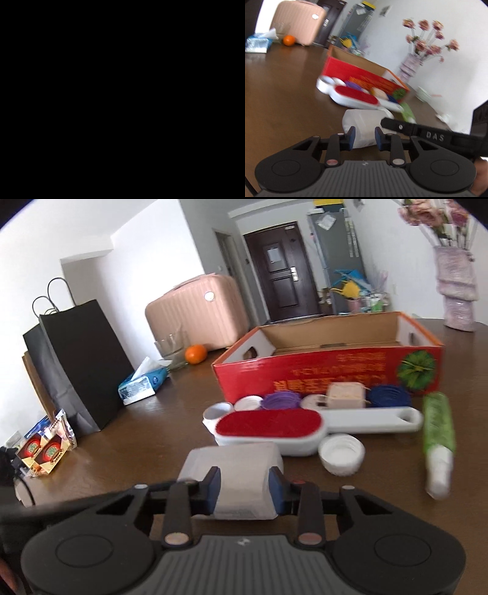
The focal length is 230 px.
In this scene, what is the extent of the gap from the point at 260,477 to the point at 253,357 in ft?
1.08

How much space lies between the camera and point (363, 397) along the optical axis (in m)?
0.22

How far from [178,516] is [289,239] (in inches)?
196.06

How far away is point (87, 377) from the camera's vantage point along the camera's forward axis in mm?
438

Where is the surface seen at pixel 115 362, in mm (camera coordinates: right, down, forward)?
(-365, -159, 547)

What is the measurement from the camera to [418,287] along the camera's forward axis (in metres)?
0.90

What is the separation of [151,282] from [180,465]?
3267mm

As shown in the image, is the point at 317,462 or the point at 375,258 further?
the point at 375,258

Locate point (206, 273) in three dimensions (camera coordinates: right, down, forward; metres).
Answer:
(-0.499, -1.862, 2.442)

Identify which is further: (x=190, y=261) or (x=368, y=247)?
(x=190, y=261)

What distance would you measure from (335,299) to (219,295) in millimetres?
2650

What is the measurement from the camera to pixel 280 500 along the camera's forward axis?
9.4 cm

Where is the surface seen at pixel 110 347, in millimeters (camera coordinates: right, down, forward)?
(-381, -202, 535)

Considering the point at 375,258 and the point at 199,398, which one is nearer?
the point at 199,398

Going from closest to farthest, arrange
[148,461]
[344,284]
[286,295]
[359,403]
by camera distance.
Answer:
[359,403], [148,461], [344,284], [286,295]

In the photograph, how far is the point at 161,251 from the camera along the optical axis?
2263mm

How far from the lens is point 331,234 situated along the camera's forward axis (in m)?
1.99

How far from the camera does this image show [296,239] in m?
3.36

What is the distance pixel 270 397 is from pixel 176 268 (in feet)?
9.81

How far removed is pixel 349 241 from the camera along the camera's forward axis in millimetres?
1961

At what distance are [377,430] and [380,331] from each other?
1.005 ft

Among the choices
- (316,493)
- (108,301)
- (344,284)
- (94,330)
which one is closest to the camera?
(316,493)

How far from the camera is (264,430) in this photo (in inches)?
9.25
